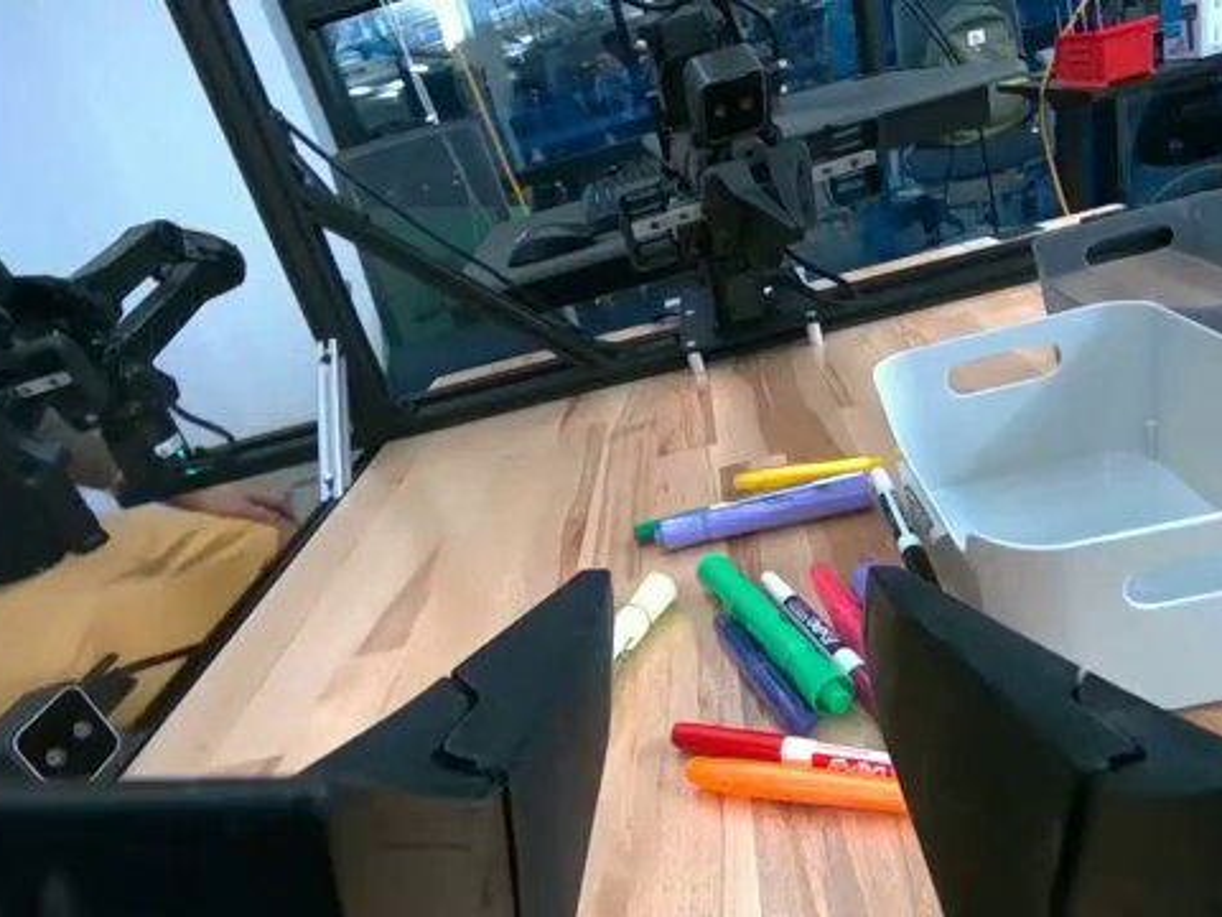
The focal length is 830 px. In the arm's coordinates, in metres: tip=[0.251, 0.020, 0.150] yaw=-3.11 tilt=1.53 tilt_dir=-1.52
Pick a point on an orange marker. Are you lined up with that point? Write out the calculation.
Orange marker: at (737, 778)
Going straight down, the gripper lands: below the picture
Error right in the picture ~ -0.031 m
Error up in the picture ~ 0.130 m
Picture right, in the arm's axes = (cos(yaw), sin(yaw)) = (cos(-3.11), sin(-3.11)) = (-1.000, -0.032)
Picture up, in the arm's axes = (-sin(yaw), cos(yaw)) = (0.032, -1.000)
Move = error right * picture right + error up * picture up = -0.031 * (-1.000, -0.032) + 0.130 * (0.032, -1.000) = (0.035, -0.129) m
Goal = tip + move = (0.251, 0.020) + (0.035, -0.129) = (0.286, -0.109) m
Distance to move = sqrt(0.035**2 + (-0.129)**2) = 0.134 m
Lined up (within 0.02 m)? 0.134 >= 0.02, so no
